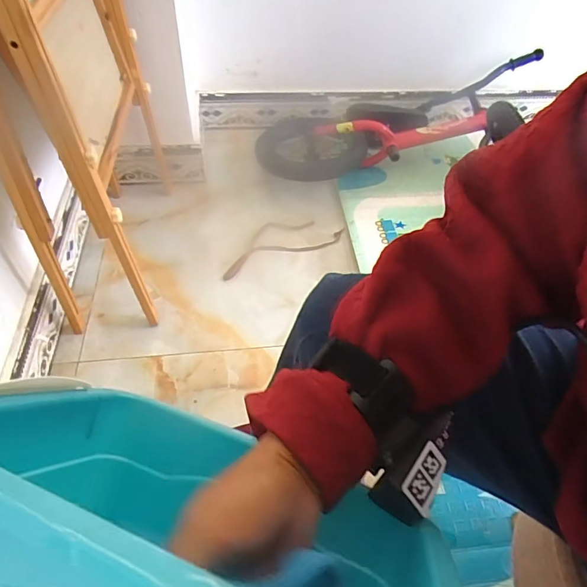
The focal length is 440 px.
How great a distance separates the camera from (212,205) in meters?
1.09

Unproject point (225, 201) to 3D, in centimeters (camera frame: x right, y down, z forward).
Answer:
(-17.0, -23.1, 110.6)

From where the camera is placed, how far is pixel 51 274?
71.1cm

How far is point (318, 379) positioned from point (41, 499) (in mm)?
137

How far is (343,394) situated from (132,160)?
1.02 m

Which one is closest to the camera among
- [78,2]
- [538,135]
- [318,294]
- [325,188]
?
[538,135]

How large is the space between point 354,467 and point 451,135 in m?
1.21

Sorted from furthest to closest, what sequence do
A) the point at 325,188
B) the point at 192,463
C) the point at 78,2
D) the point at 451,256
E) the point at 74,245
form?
1. the point at 325,188
2. the point at 74,245
3. the point at 78,2
4. the point at 192,463
5. the point at 451,256

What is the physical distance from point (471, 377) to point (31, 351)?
702 mm

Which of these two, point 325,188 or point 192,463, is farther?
point 325,188

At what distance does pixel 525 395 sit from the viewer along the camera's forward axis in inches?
13.18

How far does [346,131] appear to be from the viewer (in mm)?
1164

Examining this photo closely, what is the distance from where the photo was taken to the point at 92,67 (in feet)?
2.51

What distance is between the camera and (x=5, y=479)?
6.05 inches

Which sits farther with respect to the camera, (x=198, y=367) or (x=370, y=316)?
(x=198, y=367)

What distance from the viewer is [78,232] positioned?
3.088ft

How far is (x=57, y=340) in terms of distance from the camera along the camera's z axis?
2.662 ft

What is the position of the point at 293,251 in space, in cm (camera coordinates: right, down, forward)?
(0.1, -9.6, 101.2)

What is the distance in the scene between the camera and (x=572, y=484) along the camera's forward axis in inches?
12.43

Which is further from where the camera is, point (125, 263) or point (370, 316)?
point (125, 263)

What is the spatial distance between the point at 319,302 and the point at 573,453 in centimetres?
21.6

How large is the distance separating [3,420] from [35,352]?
0.58 meters

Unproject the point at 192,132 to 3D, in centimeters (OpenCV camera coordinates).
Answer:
(-23.8, -37.6, 103.3)
